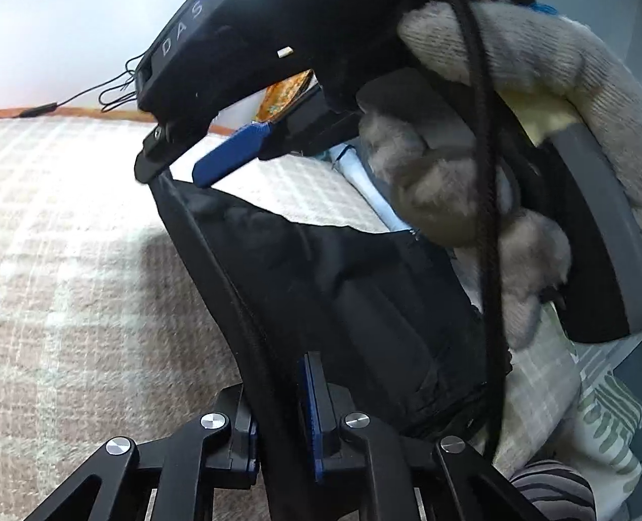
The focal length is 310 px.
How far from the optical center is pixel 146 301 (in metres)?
0.168

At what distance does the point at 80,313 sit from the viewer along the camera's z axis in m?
0.136

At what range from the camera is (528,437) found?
0.240 metres

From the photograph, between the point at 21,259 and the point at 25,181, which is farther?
the point at 25,181

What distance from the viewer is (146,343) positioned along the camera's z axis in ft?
0.485

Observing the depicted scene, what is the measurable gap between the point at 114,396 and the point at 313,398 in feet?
0.343

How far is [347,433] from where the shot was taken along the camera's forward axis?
69 millimetres

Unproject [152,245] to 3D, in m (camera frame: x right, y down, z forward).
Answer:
(-0.123, -0.013, 0.206)

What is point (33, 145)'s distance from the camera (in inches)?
8.86

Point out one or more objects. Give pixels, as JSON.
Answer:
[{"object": "black pants", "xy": [342, 299]}]

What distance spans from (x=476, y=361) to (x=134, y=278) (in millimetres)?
281

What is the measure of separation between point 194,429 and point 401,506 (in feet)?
0.175

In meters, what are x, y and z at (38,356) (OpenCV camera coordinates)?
(-0.141, 0.047, 0.104)

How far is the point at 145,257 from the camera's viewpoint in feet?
0.634

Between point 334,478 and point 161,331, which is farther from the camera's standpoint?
point 161,331

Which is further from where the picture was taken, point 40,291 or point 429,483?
point 40,291

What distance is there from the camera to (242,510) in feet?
0.341

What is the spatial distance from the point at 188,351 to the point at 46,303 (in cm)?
9.3
